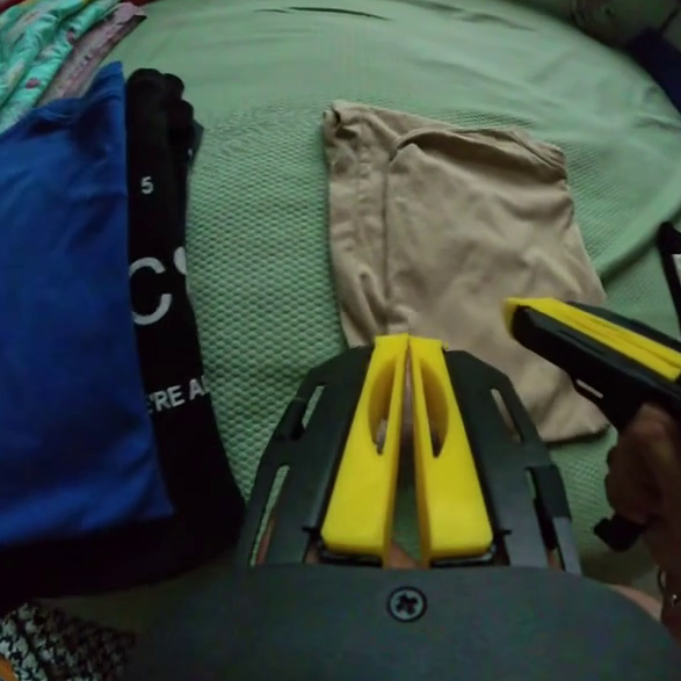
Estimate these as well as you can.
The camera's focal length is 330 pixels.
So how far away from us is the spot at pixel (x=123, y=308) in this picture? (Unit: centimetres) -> The camera sees the spot at pixel (x=123, y=308) at a depth of 16.5 centimeters.
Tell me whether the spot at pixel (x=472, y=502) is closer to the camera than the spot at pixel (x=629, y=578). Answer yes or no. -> yes
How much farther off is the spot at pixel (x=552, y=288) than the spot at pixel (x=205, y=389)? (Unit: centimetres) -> Taking the spot at pixel (x=205, y=389) as the reference, the spot at pixel (x=552, y=288) is farther away by 6.3 centimeters.
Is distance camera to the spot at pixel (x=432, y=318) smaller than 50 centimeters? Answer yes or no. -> yes
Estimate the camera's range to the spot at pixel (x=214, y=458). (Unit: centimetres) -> In this image, the depth of the spot at pixel (x=214, y=458) is roughly 19.6 centimeters.
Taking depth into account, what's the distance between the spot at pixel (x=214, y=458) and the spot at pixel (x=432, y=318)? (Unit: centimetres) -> The Euclidean distance from the spot at pixel (x=214, y=458) to the spot at pixel (x=432, y=318) measures 18.6 centimeters.
